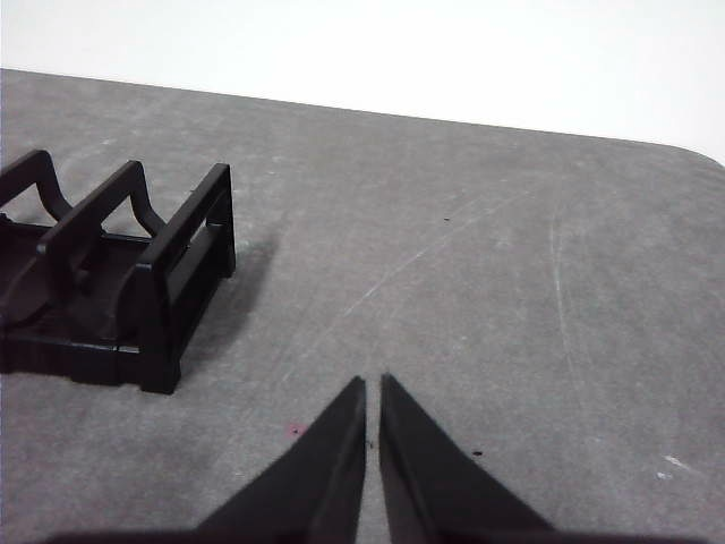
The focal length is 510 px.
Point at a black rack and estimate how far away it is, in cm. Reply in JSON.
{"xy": [71, 291], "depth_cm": 24.5}
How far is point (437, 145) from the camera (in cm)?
61.6
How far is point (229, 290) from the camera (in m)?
0.339
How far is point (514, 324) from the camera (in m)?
0.340
